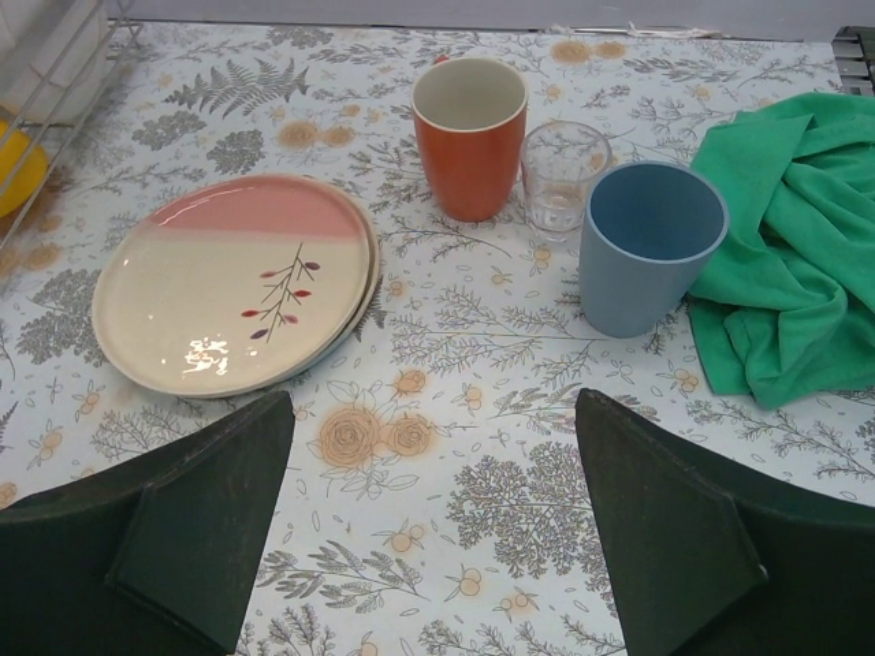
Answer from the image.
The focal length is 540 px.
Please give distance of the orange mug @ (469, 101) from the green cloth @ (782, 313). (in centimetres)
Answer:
26.0
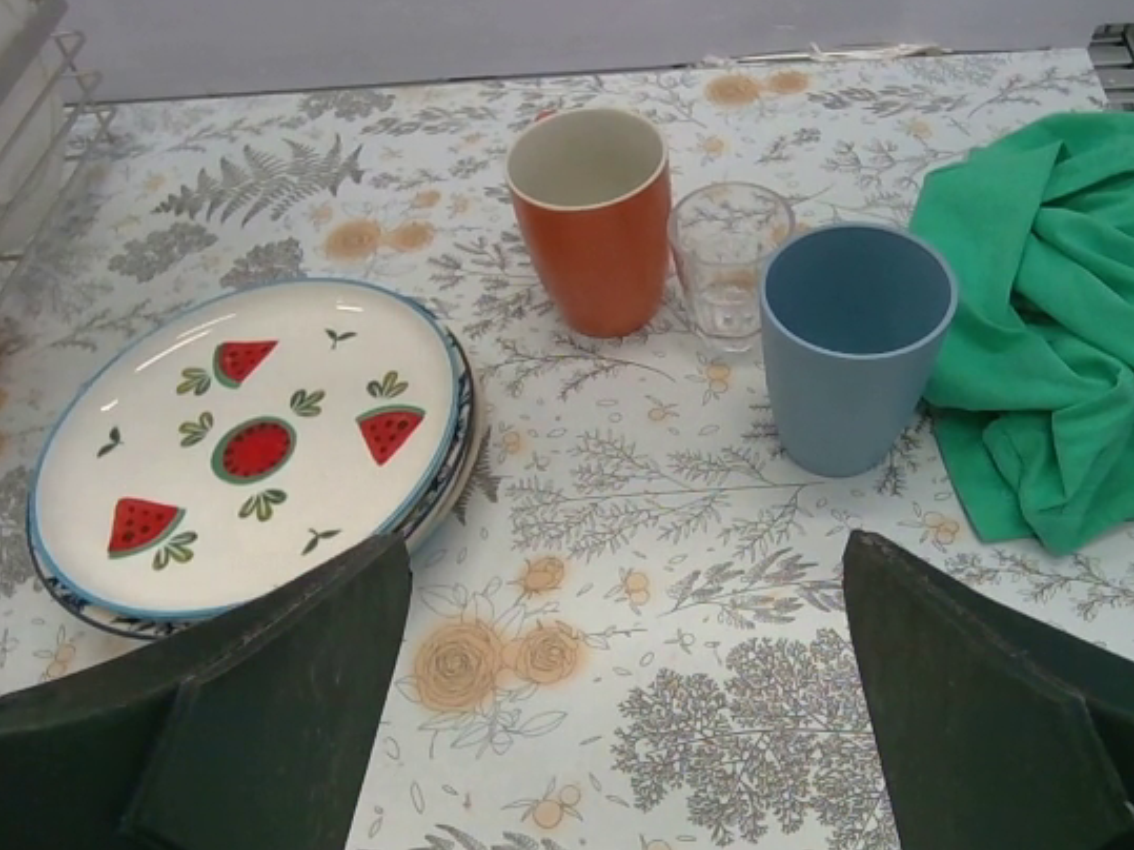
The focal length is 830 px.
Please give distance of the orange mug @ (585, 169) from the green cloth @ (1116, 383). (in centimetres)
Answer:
27.5
